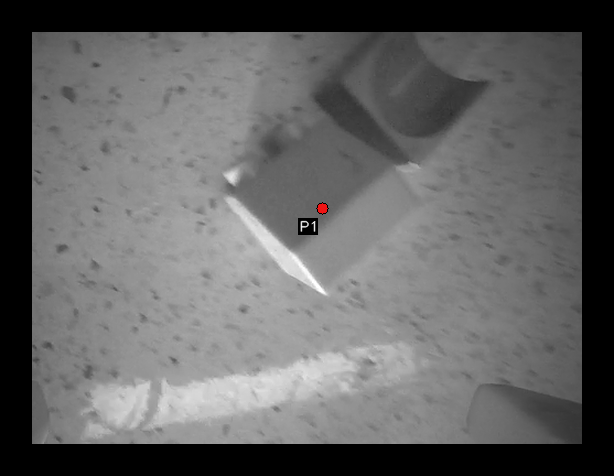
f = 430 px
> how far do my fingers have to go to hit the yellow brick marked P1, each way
Right: 14 millimeters, then up: 37 millimeters, then forward: 23 millimeters
